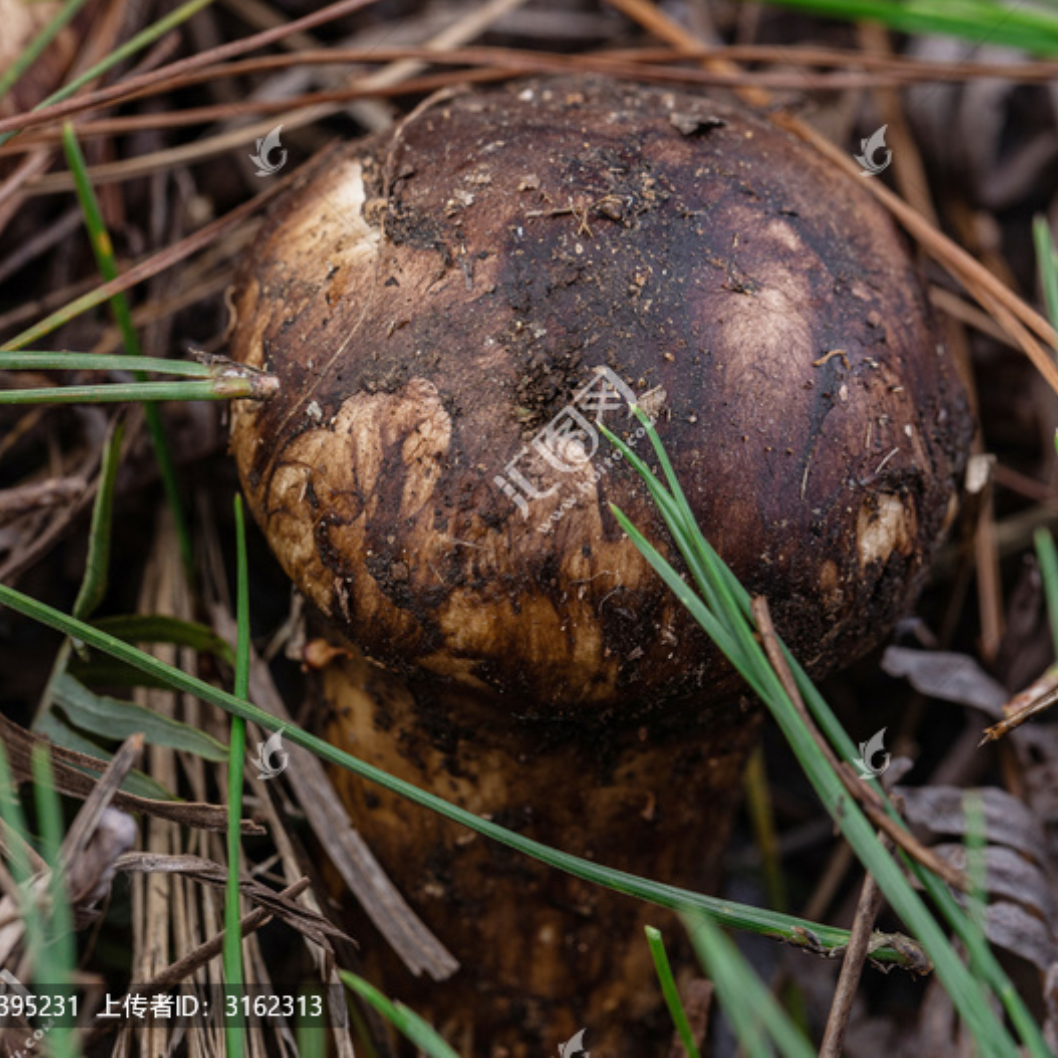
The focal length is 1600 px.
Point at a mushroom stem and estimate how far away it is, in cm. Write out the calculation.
Position in the image: (551, 806)
Edge pixels: (330, 669), (667, 1010)
Span in pixels = √((667 − 330)² + (1010 − 669)²) = 479 px
Actual span ≈ 4.2 cm
Distance = focal length × actual span / span in pixels = 1600 × 4.2 / 479 = 14.0 cm
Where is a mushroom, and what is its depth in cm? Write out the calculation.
Position in the image: (512, 496)
Edge pixels: (512, 1050), (625, 87)
Span in pixels = √((625 − 512)² + (1050 − 87)²) = 970 px
Actual span ≈ 7.5 cm
Distance = focal length × actual span / span in pixels = 1600 × 7.5 / 970 = 12.4 cm
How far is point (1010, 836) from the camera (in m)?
0.152
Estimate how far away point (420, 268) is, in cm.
12.3
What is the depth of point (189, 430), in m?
0.164
